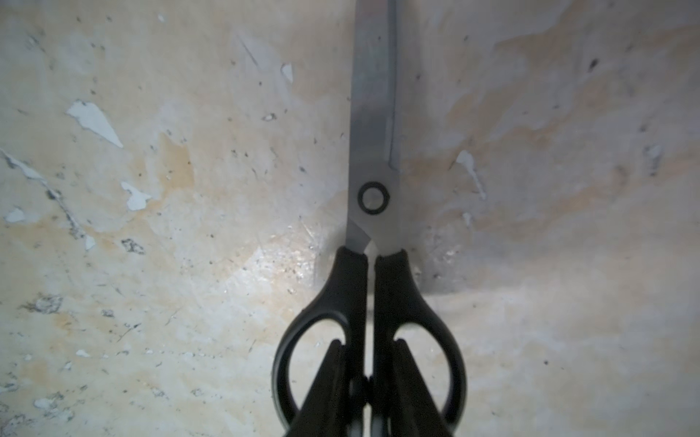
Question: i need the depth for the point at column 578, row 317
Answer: I'd say 113 millimetres.

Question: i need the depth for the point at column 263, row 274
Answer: I'd say 113 millimetres.

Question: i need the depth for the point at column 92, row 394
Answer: I'd say 146 millimetres.

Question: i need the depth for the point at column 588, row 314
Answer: I'd say 113 millimetres.

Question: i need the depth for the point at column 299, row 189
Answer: I'd say 99 millimetres.

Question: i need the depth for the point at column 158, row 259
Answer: I'd say 112 millimetres.

